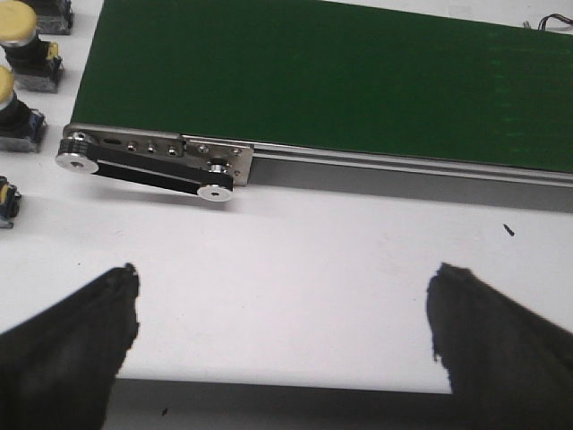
* **range to the yellow button near <6, 78> from gripper tips:** 29.9 cm
